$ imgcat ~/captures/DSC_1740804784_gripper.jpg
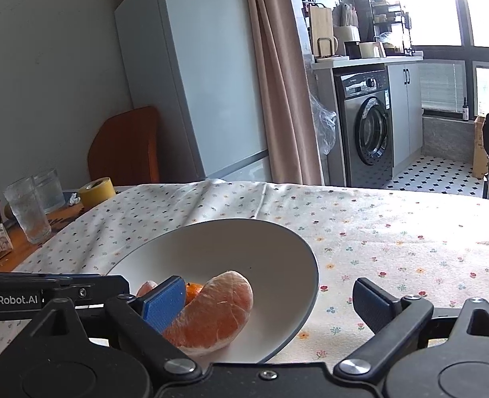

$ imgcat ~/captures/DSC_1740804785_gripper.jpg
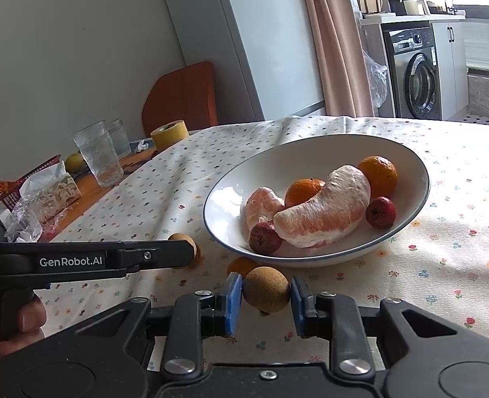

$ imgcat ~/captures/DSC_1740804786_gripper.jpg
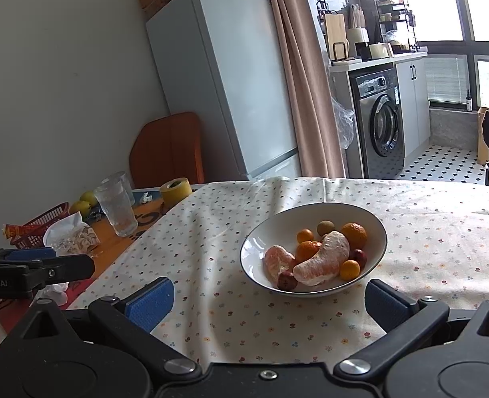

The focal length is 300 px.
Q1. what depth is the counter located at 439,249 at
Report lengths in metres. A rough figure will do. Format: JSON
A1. {"estimate_m": 0.35}

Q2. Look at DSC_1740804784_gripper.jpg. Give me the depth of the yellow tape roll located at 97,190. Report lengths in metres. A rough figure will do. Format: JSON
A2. {"estimate_m": 0.57}

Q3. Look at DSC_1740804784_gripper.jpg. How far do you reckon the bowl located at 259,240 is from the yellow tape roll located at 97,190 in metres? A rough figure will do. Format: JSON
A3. {"estimate_m": 0.42}

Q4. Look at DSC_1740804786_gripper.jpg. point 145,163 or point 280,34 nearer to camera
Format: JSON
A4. {"estimate": "point 280,34"}

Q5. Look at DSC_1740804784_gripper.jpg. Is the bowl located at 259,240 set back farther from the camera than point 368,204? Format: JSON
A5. {"estimate": false}

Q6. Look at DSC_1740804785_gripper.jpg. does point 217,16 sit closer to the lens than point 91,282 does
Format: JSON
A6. {"estimate": false}

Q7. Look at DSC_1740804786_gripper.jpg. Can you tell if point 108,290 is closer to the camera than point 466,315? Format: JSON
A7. {"estimate": false}

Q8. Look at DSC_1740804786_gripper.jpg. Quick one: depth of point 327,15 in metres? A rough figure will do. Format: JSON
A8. {"estimate_m": 1.47}

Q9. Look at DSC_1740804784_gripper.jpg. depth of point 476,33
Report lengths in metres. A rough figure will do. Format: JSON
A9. {"estimate_m": 1.56}

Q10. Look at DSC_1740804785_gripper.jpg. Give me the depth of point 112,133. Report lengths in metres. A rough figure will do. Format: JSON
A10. {"estimate_m": 0.71}

